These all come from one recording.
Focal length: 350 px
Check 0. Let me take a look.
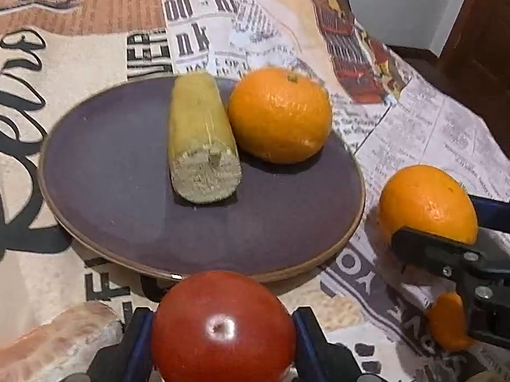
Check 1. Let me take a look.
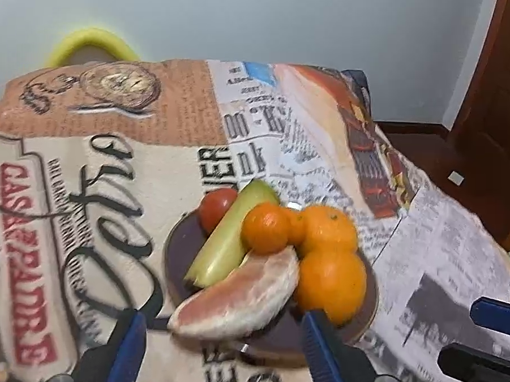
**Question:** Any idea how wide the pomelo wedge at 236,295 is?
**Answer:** approx. 4.4 cm

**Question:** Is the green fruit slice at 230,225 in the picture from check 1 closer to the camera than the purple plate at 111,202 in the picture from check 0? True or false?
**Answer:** false

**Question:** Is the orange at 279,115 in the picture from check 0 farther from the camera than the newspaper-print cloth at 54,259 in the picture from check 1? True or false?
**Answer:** false

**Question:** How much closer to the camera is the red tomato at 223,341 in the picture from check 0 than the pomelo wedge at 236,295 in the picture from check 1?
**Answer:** 13.7 cm

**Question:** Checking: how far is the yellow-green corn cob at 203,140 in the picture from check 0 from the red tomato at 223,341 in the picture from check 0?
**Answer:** approx. 11.0 cm

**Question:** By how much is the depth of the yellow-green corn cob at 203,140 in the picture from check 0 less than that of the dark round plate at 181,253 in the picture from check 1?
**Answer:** 12.7 cm

